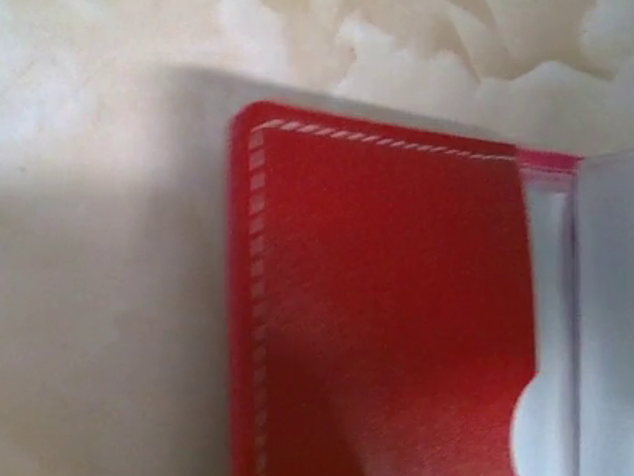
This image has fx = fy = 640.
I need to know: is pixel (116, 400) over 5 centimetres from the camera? Yes.
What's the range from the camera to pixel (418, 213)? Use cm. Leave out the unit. 10.9
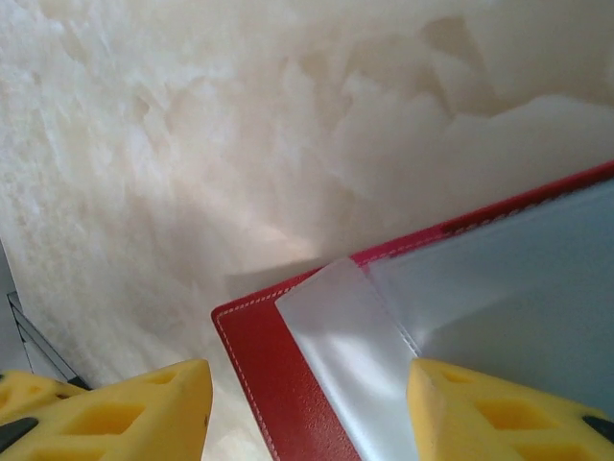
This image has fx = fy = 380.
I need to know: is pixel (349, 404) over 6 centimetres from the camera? Yes.
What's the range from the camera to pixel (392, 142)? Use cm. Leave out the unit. 9.5
